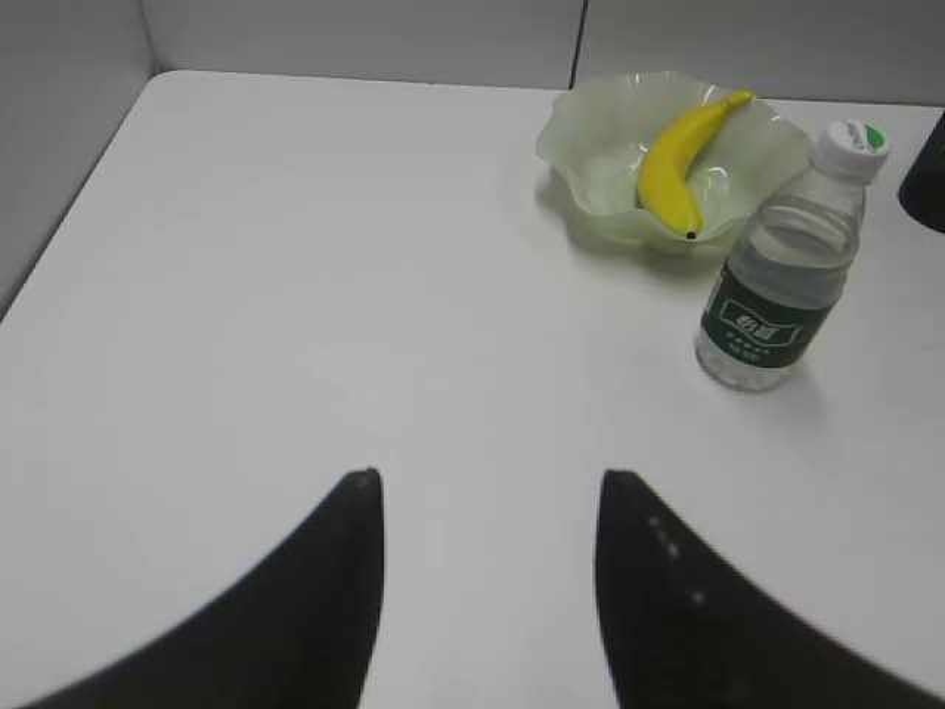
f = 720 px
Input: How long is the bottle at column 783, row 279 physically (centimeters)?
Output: 17.0
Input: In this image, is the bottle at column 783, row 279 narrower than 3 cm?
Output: No.
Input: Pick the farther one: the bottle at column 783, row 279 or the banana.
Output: banana
